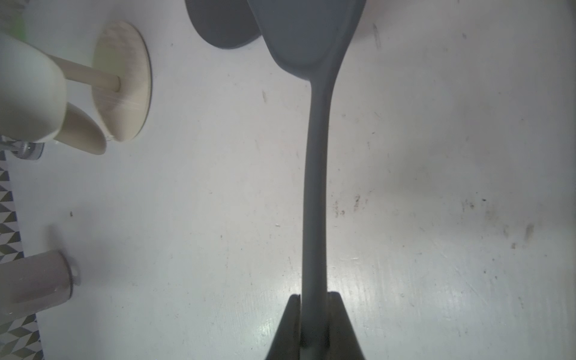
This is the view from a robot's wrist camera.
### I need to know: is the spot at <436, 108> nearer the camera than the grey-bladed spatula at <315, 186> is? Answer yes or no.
no

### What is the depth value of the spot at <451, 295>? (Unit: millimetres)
approx. 134 millimetres

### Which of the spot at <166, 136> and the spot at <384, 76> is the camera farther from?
the spot at <166, 136>

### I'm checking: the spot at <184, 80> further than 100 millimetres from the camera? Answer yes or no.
yes

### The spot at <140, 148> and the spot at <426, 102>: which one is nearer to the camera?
the spot at <426, 102>

